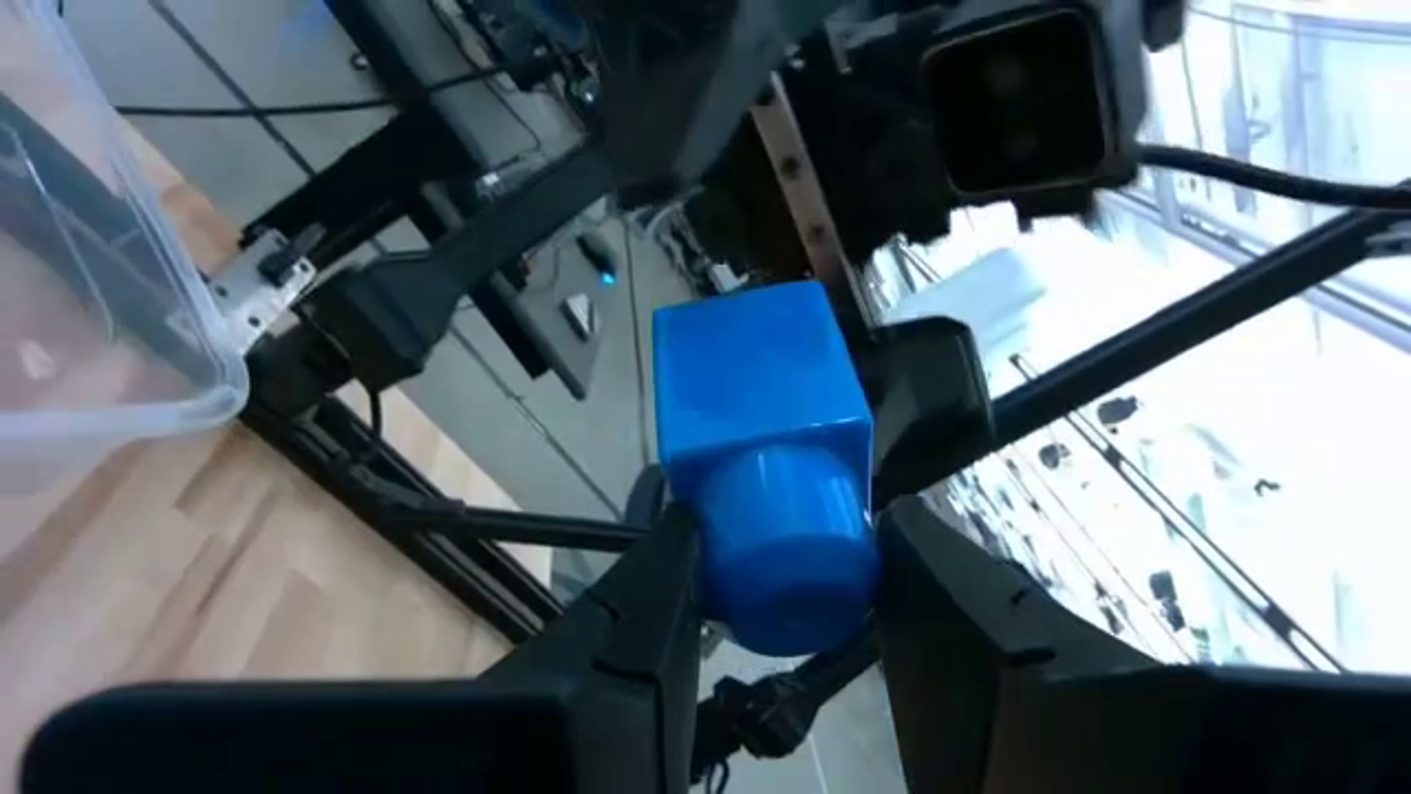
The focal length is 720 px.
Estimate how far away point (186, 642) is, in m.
0.400
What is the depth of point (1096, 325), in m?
4.087
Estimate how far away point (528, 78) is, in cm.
112.5
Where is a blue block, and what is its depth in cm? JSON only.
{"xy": [763, 477], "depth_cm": 9.9}
